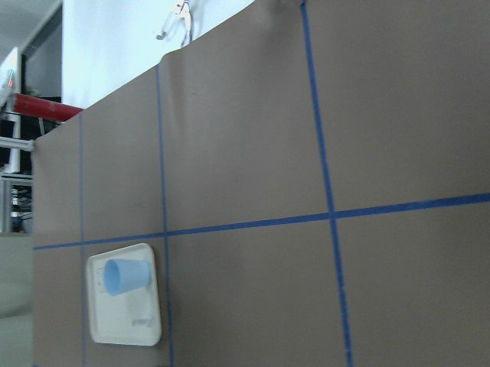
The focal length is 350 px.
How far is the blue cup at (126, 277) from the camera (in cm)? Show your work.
Actual size ≈ 10.1 cm
Edges: (103, 277), (150, 277)
Size in the image = 150 - 103 = 47 px
Depth = focal length · actual size / size in the image = 350 · 10.1 / 47 = 75.2 cm
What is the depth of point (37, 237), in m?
1.258
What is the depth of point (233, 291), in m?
0.627
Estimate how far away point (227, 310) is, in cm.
63.3
